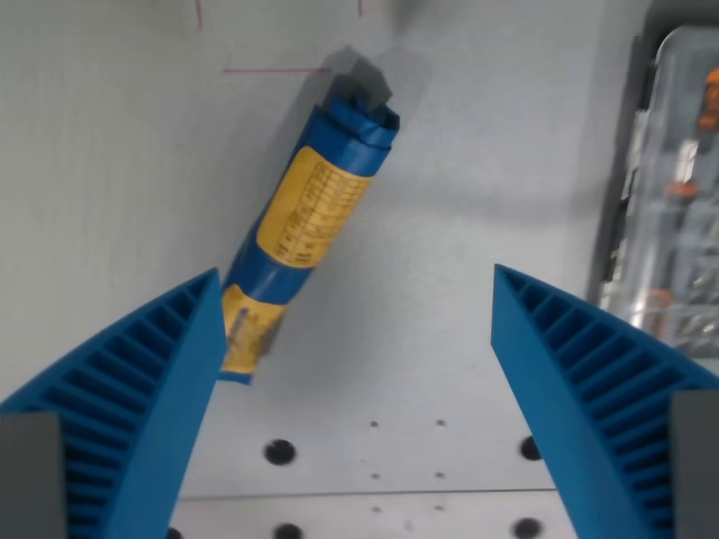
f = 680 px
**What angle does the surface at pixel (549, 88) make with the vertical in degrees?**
90

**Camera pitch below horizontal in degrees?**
63

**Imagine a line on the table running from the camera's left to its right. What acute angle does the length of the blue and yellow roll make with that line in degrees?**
61

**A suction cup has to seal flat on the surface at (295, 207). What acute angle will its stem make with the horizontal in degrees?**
61

